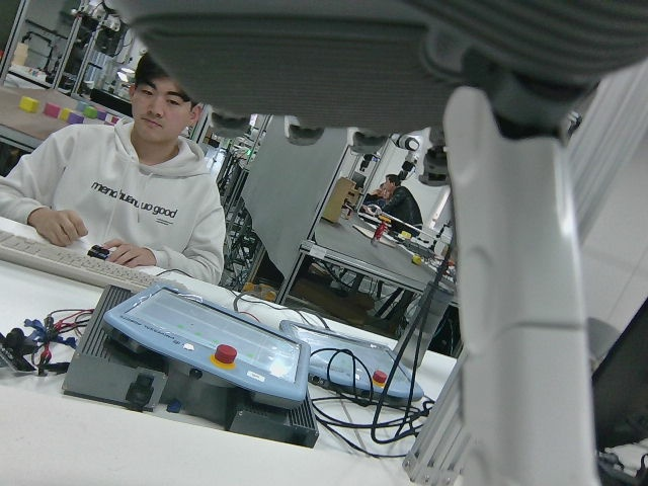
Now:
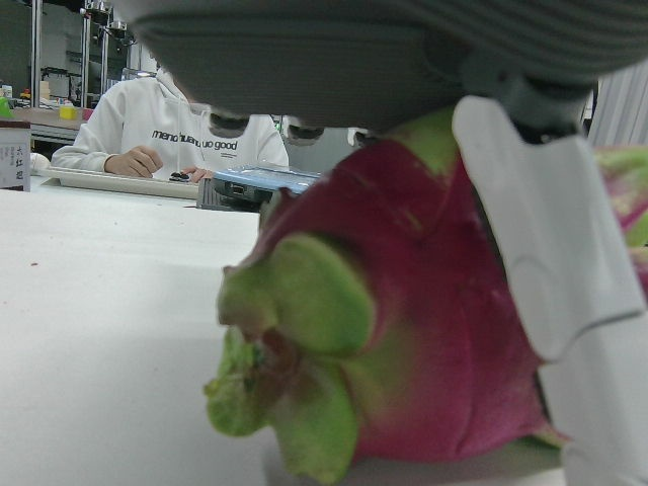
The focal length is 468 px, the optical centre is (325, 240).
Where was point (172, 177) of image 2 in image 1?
[92, 251]
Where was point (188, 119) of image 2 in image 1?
[134, 179]
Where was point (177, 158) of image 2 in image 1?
[111, 214]
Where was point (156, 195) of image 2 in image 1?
[64, 277]
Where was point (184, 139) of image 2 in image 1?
[123, 197]
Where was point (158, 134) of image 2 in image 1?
[98, 186]
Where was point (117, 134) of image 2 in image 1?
[56, 176]
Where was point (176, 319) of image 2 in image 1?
out of view
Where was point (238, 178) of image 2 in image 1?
[126, 328]
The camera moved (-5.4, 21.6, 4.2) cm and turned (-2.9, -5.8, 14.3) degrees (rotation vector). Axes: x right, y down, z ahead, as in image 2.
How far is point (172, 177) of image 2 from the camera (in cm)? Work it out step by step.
In image 1: (92, 251)
Lens distortion: small
With the camera's turn undone = (92, 251) rotated by (2.9, 5.8, -14.3) degrees = (155, 276)
Disparity in y = 276 − 177 = 99 px
Pixels from centre = 276 − 240 = 36 px
Depth = (focal length × move down − pixels from centre × move ahead) / disparity = (468 × 21.6 − 36 × 4.2) / 99 = (10108.8 − 151.2) / 99 = 9957.6 / 99 = 100.6 cm
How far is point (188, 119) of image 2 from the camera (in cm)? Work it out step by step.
In image 1: (134, 179)
Lens distortion: small
With the camera's turn undone = (134, 179) rotated by (2.9, 5.8, -14.3) degrees = (174, 200)
Disparity in y = 200 − 119 = 81 px
Pixels from centre = 200 − 240 = -40 px
Depth = (focal length × move down − pixels from centre × move ahead) / disparity = (468 × 21.6 − (-40) × 4.2) / 81 = (10108.8 − (-168)) / 81 = 10276.8 / 81 = 126.9 cm
